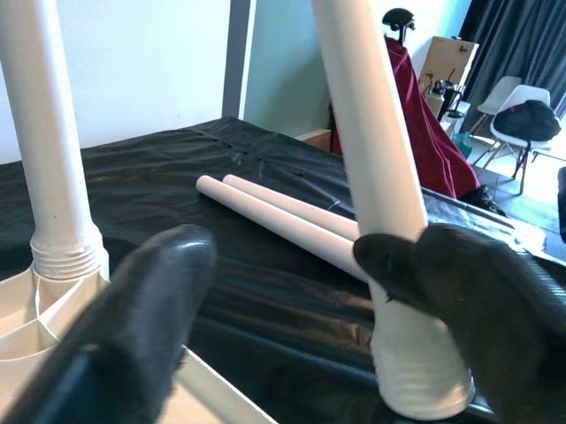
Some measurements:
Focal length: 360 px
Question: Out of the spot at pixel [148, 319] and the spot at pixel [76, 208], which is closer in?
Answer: the spot at pixel [148, 319]

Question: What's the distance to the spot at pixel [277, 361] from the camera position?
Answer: 266 mm

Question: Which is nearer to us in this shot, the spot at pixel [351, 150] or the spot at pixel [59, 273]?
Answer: the spot at pixel [351, 150]

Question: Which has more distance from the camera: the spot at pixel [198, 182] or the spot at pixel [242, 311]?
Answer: the spot at pixel [198, 182]

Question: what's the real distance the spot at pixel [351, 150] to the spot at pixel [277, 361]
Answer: 177 mm

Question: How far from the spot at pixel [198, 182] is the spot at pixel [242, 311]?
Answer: 245 mm

